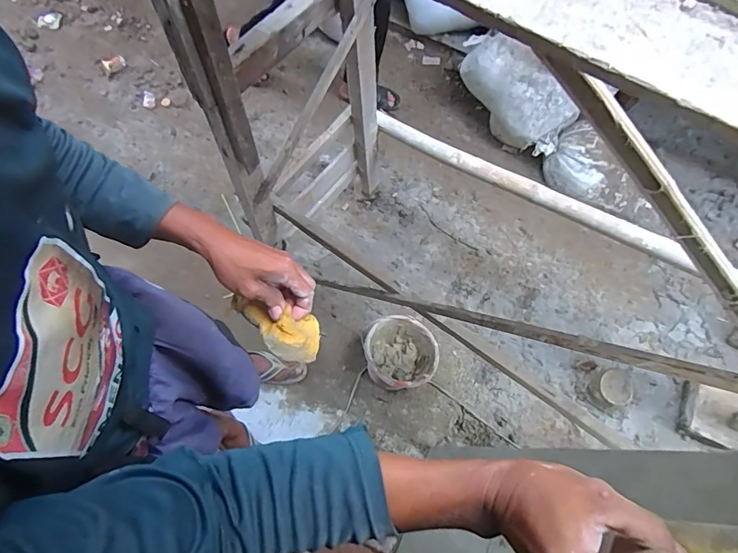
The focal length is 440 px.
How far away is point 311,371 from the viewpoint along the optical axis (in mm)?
1463

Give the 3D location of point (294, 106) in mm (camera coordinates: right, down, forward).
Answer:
(-327, -743, 1940)

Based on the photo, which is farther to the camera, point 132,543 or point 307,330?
point 307,330

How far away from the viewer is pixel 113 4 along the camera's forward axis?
2.013 metres

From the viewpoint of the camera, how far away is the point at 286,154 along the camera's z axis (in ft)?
3.402

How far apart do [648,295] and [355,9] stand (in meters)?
1.414

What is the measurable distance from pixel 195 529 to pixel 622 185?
1.768 meters

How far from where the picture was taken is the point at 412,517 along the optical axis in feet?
1.121

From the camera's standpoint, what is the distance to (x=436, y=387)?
1505mm

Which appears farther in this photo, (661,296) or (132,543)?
(661,296)

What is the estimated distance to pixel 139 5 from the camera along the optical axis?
201.6 centimetres

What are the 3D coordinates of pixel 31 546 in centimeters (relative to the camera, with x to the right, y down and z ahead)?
(-18.6, 14.9, 24.4)

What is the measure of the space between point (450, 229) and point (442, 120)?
51.4 cm

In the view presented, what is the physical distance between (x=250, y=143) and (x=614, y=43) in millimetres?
670

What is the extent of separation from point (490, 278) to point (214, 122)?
115.2cm

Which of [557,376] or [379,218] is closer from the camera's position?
[557,376]

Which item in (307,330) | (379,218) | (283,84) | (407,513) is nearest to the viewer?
(407,513)

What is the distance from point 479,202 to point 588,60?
1.410 m

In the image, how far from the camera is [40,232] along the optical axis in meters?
0.272

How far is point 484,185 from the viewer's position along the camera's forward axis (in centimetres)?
175.3

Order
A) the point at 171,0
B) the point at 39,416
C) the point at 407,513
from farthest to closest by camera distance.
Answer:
the point at 171,0
the point at 407,513
the point at 39,416

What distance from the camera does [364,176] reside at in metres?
1.590

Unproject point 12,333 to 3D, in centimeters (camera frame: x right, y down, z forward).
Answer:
(-19.8, 3.2, 24.6)
